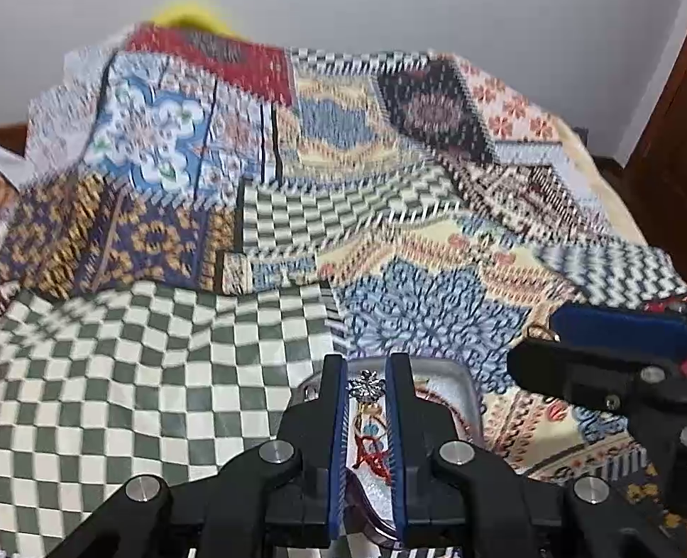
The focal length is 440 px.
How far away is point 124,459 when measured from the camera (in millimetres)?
182

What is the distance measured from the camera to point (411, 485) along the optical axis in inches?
2.85

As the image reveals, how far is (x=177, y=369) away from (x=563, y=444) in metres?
0.214

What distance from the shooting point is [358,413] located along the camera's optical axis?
21.2 cm

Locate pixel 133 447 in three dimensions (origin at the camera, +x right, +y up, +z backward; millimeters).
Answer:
(-105, -85, -188)

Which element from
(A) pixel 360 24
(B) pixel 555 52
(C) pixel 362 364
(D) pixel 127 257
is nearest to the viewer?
(C) pixel 362 364

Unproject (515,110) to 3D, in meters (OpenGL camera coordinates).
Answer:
(0.269, 0.265, -0.612)

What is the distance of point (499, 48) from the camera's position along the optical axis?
4.421 feet

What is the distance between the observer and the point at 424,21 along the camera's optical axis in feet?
4.005

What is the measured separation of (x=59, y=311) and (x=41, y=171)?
0.648ft

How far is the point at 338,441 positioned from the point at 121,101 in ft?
1.356

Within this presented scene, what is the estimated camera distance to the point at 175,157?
393 mm

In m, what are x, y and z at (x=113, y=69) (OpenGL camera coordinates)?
(-0.254, 0.223, -0.387)

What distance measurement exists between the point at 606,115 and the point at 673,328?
6.950ft

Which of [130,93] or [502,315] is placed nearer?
[502,315]

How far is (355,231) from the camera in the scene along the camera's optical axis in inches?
13.96

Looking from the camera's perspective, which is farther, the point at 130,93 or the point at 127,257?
the point at 130,93

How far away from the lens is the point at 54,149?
1.196 ft

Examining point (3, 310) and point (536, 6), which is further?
point (536, 6)

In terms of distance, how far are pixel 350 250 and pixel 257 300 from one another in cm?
8.2

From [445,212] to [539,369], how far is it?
258mm

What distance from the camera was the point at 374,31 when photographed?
1219 mm

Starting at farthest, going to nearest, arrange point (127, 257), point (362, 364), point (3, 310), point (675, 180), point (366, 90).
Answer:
point (675, 180)
point (366, 90)
point (127, 257)
point (3, 310)
point (362, 364)
